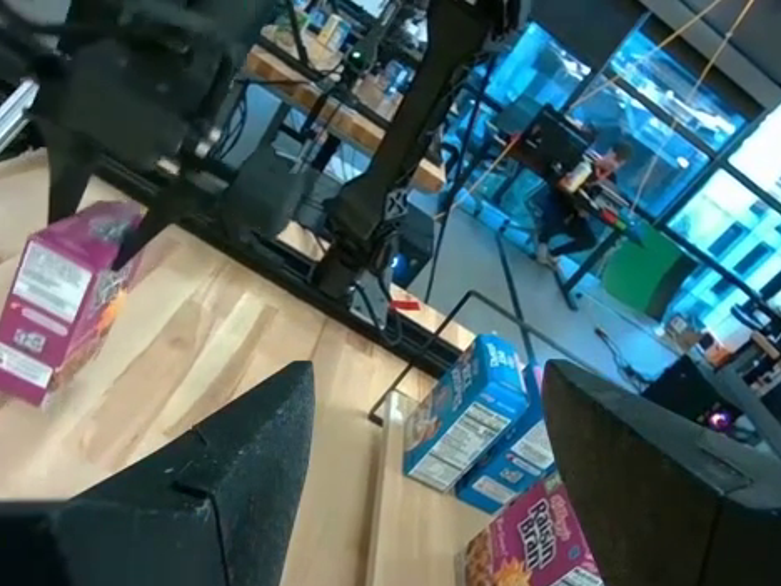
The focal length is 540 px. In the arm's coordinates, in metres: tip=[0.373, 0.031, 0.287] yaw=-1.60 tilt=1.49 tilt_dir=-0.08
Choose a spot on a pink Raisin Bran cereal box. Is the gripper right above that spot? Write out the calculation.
Pink Raisin Bran cereal box: pixel (65, 294)
Where the gripper would land: below the image
Offset right in the image ≈ -0.129 m
Offset up in the image ≈ 0.190 m
Image right, in the arm's axes = (cos(yaw), sin(yaw)) = (cos(-1.60), sin(-1.60)) = (-0.029, -1.000)
Image up, in the arm's axes = (-sin(yaw), cos(yaw)) = (1.000, -0.029)
Move = offset right × image right + offset up × image up = -0.129 × (-0.029, -1.000) + 0.190 × (1.000, -0.029) = (0.194, 0.123) m
Target = tip + move = (0.373, 0.031) + (0.194, 0.123) = (0.567, 0.154) m
Distance to move = √(0.194² + 0.123²) = 0.230 m
Lined up (within 0.02 m)? 0.230 ≥ 0.02, so no
